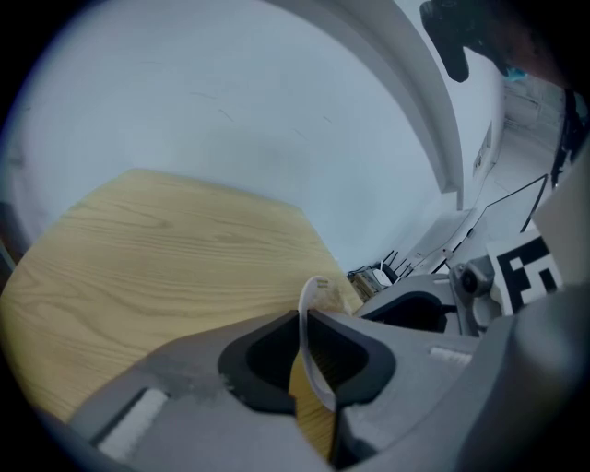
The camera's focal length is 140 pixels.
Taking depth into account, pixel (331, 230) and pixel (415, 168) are 58cm apart.
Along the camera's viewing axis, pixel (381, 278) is 98cm out.
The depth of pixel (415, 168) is 56cm.
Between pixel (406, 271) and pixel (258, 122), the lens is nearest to pixel (258, 122).
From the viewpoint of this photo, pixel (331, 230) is 66cm away.
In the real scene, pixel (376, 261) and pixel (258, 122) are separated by 117cm, point to point.
